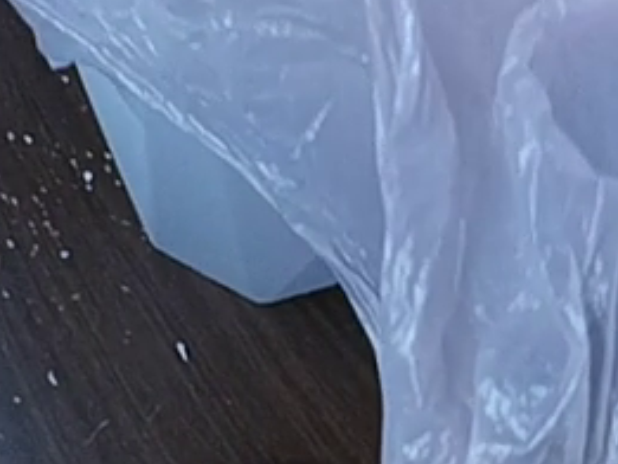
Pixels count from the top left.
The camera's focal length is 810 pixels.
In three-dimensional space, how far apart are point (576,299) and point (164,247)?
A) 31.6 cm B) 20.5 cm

A) 31.6 cm

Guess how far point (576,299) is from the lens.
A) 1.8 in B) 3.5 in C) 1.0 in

B) 3.5 in

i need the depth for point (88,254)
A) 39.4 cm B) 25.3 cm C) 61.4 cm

A) 39.4 cm

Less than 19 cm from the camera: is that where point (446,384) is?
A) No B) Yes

B) Yes

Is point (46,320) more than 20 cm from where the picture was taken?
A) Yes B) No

A) Yes

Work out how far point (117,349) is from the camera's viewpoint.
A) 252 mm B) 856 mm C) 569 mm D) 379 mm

D) 379 mm

